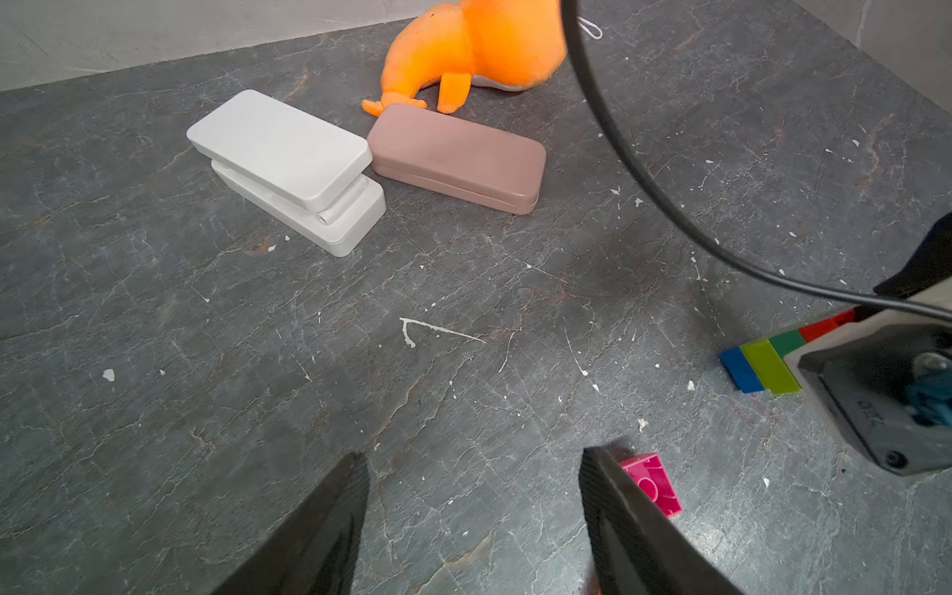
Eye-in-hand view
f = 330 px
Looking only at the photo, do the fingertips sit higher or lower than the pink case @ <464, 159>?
Lower
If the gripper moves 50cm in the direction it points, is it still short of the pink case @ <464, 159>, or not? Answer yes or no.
No
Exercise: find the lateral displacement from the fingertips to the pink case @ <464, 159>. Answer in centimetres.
0.9cm left
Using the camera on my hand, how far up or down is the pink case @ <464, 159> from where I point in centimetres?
4.7cm up
